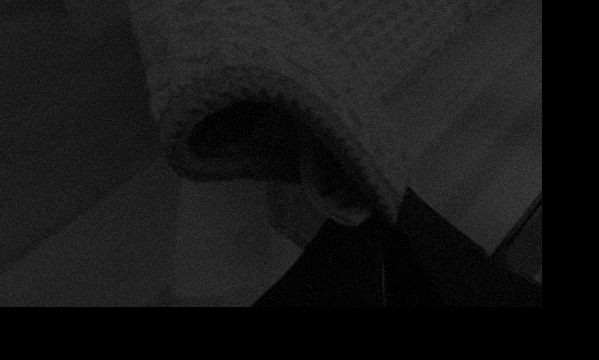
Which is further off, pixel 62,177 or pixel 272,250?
Pixel 272,250
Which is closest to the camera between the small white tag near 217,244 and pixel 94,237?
Pixel 94,237
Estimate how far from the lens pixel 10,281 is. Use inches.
6.1 inches
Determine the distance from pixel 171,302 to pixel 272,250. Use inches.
1.7 inches
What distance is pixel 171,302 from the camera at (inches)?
7.7 inches
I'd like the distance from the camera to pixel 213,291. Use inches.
8.1 inches
